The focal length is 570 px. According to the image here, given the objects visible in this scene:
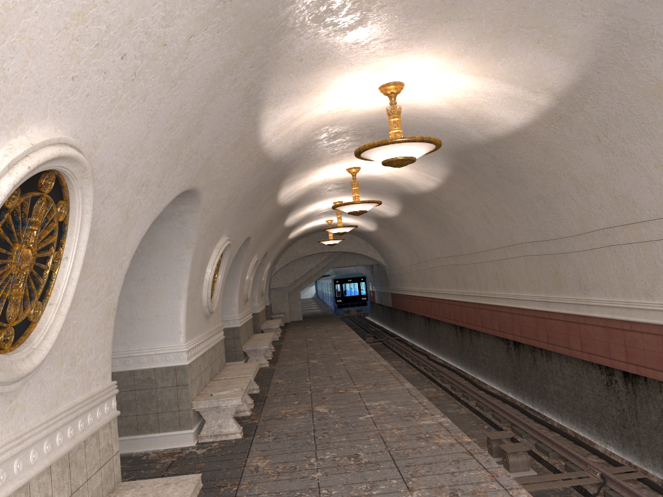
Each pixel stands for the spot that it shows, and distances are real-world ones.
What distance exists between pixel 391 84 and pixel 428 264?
11685 mm

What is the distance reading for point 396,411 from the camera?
25.3 ft

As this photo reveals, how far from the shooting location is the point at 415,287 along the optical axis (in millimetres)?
20683

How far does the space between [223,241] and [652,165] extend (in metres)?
5.56

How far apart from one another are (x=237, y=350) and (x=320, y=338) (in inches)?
220

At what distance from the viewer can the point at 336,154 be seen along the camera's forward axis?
9807 millimetres

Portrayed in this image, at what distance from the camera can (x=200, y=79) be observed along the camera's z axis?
3905mm

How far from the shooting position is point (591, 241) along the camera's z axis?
25.6 ft

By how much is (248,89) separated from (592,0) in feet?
9.13

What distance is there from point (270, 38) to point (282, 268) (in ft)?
73.9

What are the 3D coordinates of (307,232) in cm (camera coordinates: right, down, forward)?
(-101, -66, 2391)

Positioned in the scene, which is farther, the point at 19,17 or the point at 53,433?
the point at 53,433

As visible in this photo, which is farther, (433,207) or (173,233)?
(433,207)

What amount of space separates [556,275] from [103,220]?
24.7 feet

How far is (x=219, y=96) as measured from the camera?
175 inches

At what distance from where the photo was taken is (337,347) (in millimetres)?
15568

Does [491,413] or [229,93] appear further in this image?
[491,413]

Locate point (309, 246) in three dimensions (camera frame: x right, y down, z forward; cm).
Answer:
(-97, -7, 2573)

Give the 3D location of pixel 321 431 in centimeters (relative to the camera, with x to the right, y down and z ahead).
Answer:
(-12, 224, 705)

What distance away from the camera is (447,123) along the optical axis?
800 cm

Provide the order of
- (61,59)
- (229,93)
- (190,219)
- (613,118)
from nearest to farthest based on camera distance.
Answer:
1. (61,59)
2. (229,93)
3. (613,118)
4. (190,219)

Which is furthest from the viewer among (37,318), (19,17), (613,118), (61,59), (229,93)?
(613,118)

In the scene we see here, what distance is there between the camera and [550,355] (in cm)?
1002
